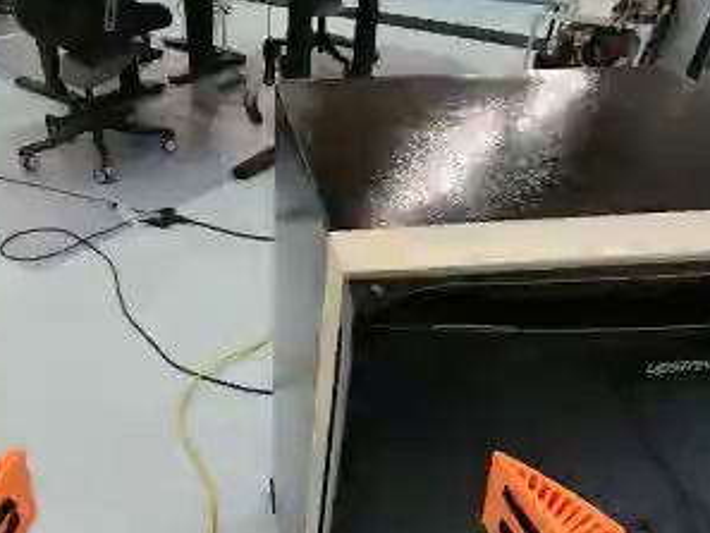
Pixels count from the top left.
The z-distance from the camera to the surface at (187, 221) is 197.8cm.
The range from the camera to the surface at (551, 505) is 15.1cm.
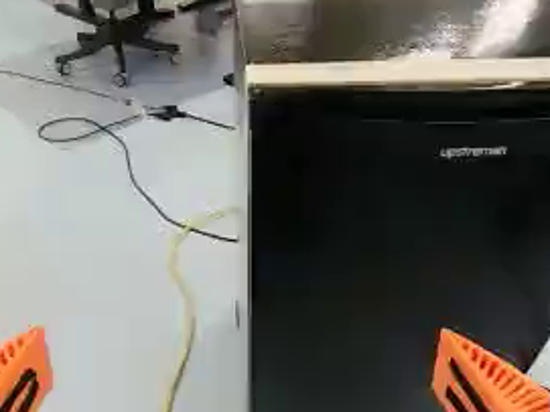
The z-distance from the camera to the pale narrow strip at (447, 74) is 52.5cm.
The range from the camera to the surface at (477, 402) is 15.1cm.
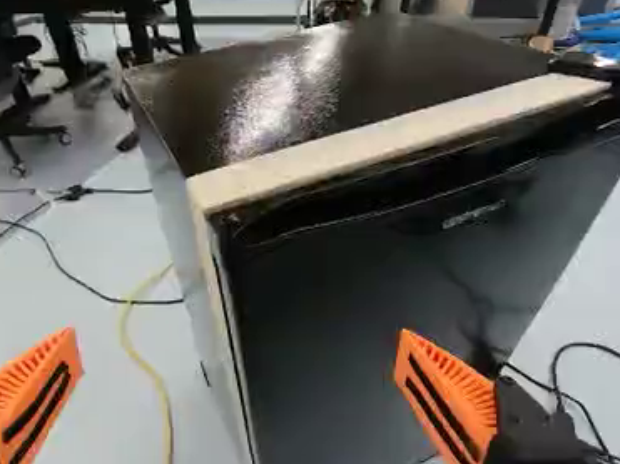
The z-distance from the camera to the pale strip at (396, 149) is 35.1cm.
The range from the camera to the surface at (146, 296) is 123.7cm.
